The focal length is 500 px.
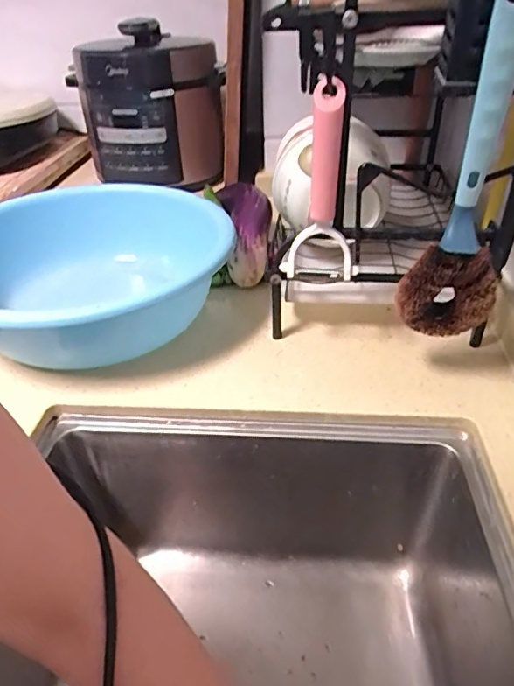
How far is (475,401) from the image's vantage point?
49.8 cm

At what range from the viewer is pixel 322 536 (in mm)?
569

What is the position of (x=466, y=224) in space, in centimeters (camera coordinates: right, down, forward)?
(18.1, -10.3, 43.2)

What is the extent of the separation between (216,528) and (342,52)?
50.4 centimetres

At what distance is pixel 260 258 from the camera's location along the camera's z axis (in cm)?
66.0

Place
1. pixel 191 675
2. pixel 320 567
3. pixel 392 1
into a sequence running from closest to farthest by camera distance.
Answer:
1. pixel 191 675
2. pixel 392 1
3. pixel 320 567

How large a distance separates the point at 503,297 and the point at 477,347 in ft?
0.216

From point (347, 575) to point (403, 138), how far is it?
69.5cm

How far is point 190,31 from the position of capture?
1016mm

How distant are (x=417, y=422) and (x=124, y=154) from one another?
730 mm

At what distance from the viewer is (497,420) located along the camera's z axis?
0.479 metres

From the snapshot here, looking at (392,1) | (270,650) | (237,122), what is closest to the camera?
(392,1)

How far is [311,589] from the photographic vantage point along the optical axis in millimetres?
566

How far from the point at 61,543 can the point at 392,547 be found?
0.438m

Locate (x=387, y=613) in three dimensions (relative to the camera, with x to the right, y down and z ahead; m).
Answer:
(0.144, 0.298, 0.549)

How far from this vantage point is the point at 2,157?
1.028 metres

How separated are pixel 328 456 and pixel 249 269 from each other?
271 mm

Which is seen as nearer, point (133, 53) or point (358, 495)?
point (358, 495)

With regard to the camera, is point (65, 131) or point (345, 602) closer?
point (345, 602)

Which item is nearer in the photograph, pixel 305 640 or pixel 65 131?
pixel 305 640

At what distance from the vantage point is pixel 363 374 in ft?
1.759

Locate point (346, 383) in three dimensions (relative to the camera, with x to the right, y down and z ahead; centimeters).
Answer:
(9.4, 4.3, 52.2)

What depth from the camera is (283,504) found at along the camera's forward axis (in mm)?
554
